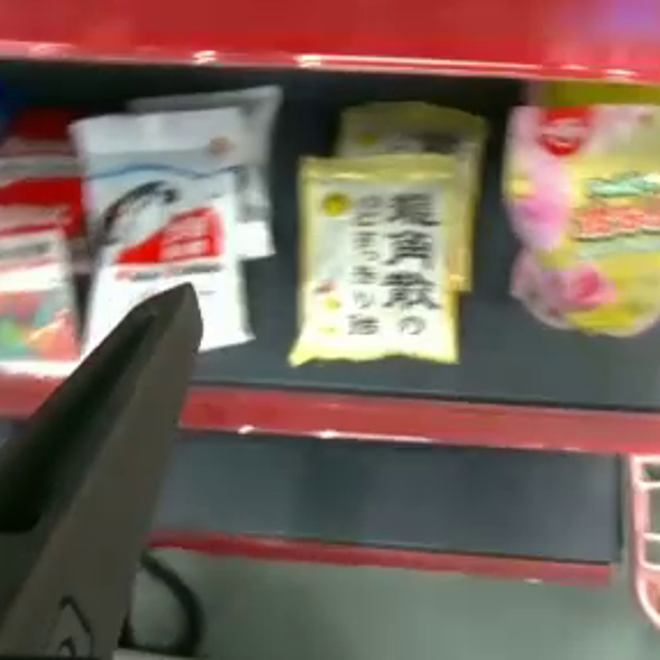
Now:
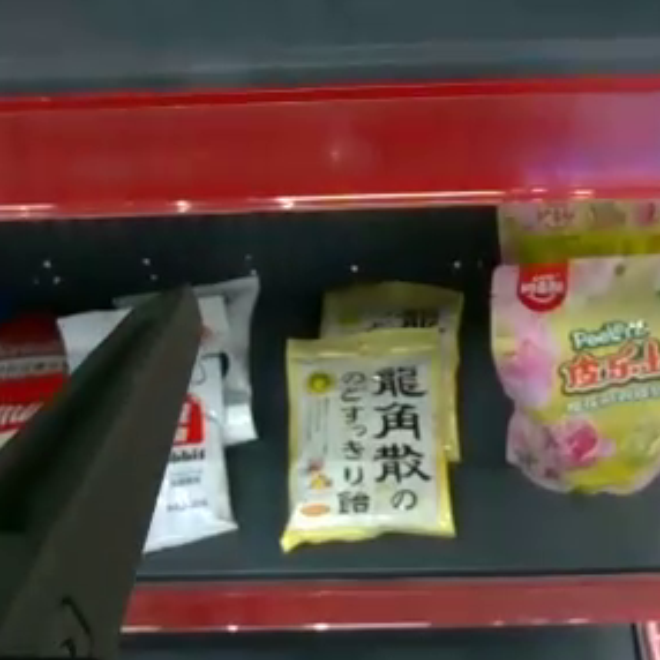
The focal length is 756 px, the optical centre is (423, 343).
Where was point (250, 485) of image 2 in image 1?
[265, 297]
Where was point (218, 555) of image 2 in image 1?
[232, 362]
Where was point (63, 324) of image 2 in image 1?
[79, 127]
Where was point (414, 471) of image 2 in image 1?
[422, 299]
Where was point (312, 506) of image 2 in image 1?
[323, 325]
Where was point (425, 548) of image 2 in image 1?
[429, 371]
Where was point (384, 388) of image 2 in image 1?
[398, 215]
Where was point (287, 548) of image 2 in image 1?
[297, 362]
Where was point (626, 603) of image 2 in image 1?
[613, 437]
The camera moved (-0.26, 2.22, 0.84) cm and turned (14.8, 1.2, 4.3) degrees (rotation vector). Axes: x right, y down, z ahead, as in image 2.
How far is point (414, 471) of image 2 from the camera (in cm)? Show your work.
In image 1: (422, 299)
Lens distortion: small
Without the rotation = (422, 299) rotated by (-14.8, -1.2, -4.3) degrees = (410, 497)
Disparity in y = 497 - 471 = 26 px
Pixels from centre = 497 - 343 = 154 px
Depth = (focal length × move down - pixels from centre × move ahead) / disparity = (756 × 2.22 - 154 × 0.84) / 26 = (1678.32 - 129.36) / 26 = 1548.96 / 26 = 59.6 cm
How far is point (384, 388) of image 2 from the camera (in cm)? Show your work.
In image 1: (398, 215)
Lens distortion: small
Without the rotation = (398, 215) rotated by (-14.8, -1.2, -4.3) degrees = (380, 414)
Disparity in y = 414 - 388 = 26 px
Pixels from centre = 414 - 343 = 71 px
Depth = (focal length × move down - pixels from centre × move ahead) / disparity = (756 × 2.22 - 71 × 0.84) / 26 = (1678.32 - 59.64) / 26 = 1618.68 / 26 = 62.3 cm
